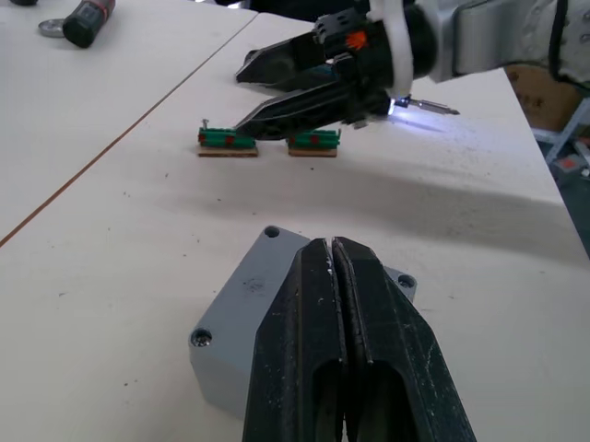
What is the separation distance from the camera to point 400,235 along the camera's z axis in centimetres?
26.7

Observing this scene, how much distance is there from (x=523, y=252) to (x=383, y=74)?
16.8 cm

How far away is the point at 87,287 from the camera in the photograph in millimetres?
213

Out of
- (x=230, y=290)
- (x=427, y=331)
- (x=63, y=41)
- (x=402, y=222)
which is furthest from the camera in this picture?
(x=63, y=41)

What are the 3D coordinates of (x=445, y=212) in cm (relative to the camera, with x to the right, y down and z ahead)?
(12.2, -0.7, 29.2)

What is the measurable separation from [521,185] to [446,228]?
0.378ft

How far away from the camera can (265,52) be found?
30.8cm

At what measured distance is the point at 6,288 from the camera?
209 mm

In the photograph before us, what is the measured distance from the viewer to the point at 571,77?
0.234 m

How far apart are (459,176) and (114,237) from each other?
0.292 metres

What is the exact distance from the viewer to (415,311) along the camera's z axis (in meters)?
0.067

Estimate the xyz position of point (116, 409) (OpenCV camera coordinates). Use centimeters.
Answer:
(-8.4, 8.9, 16.8)

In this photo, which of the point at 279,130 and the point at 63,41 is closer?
the point at 279,130

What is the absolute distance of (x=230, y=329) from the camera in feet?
0.453

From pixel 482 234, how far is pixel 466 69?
122 mm

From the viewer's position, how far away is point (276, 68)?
1.024 feet

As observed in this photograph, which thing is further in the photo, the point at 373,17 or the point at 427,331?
the point at 373,17

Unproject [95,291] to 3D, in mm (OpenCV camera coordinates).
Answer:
(-118, 42, 212)

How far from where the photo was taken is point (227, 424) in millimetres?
166

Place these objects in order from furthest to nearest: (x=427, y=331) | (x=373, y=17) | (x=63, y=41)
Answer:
(x=63, y=41) → (x=373, y=17) → (x=427, y=331)

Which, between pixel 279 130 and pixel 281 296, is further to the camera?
pixel 279 130

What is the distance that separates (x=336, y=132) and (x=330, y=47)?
0.125 metres

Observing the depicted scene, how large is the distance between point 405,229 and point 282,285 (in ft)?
0.693
